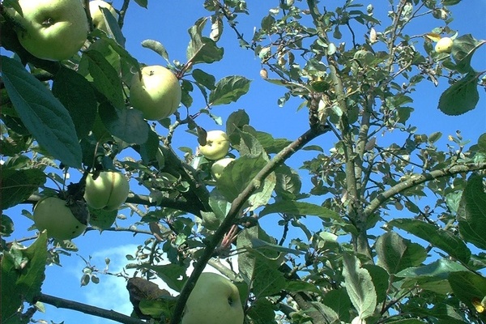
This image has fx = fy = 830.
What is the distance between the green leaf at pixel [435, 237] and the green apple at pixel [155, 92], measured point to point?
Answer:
approx. 35.9 cm
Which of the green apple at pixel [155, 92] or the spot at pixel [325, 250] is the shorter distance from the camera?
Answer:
the green apple at pixel [155, 92]
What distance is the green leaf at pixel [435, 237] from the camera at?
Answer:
approx. 91.7 cm
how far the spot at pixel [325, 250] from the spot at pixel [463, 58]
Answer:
approx. 34.4 cm
